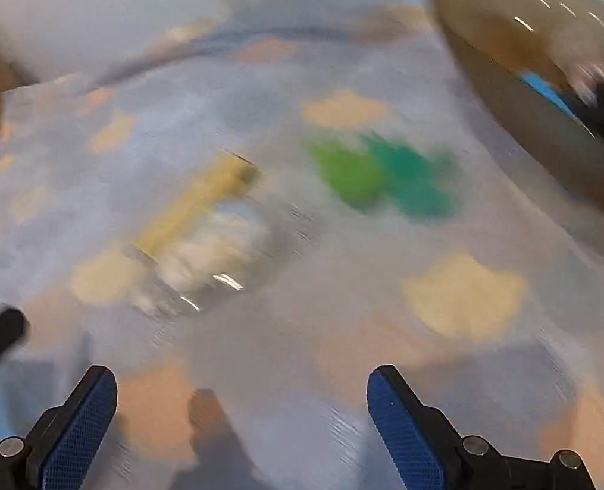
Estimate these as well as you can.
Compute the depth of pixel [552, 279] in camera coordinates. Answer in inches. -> ~5.7 inches.
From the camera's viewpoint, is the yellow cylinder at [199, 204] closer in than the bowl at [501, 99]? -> No.
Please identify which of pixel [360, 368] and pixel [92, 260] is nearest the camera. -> Pixel [360, 368].
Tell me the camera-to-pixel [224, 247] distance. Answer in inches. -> ~6.7 inches.
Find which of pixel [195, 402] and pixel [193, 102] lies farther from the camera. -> Pixel [193, 102].
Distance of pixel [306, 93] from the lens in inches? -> ~9.8 inches.
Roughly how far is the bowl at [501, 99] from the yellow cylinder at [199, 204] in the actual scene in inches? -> ~6.4 inches.
